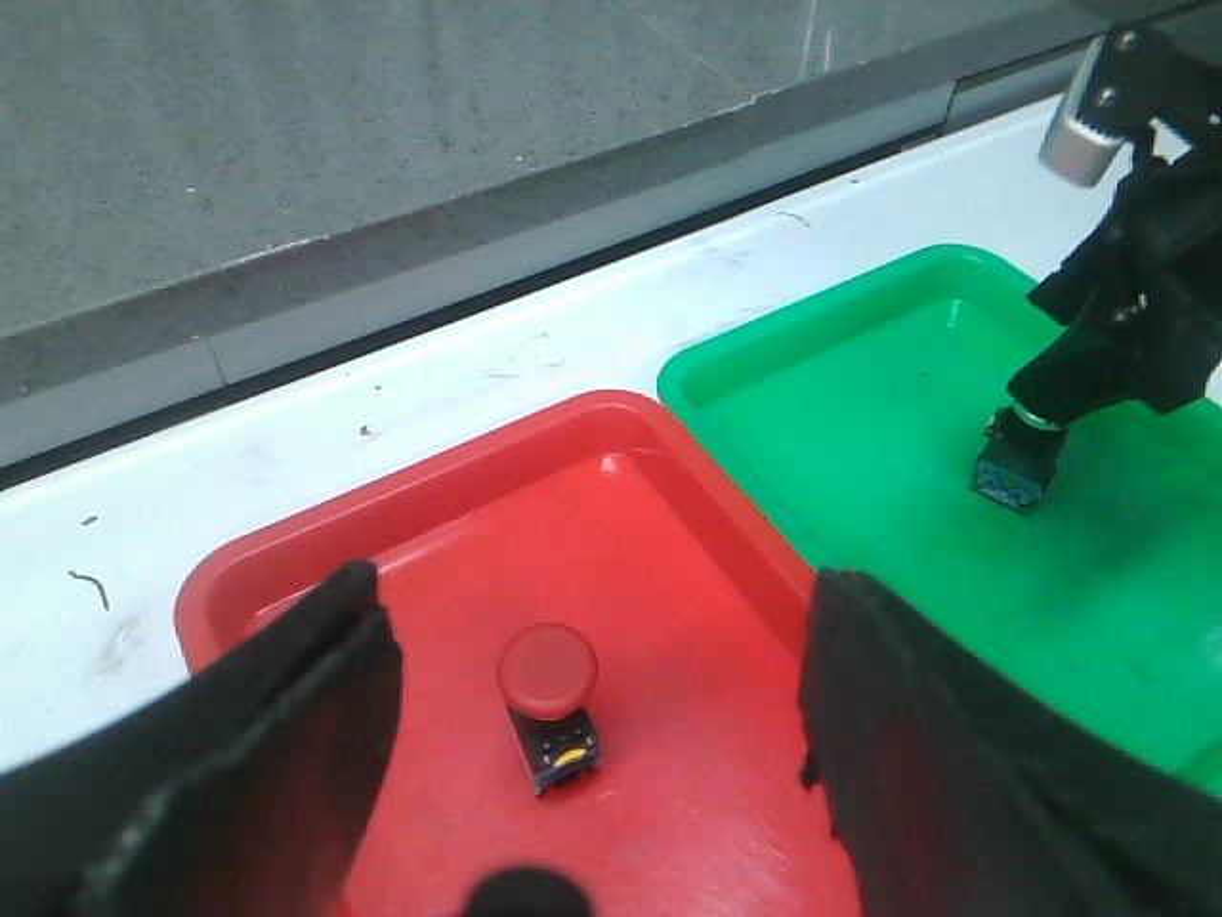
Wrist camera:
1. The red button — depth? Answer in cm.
35.3
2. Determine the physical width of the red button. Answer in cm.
3.6
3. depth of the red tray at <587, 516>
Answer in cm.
49.7
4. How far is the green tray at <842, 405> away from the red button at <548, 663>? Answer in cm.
27.7
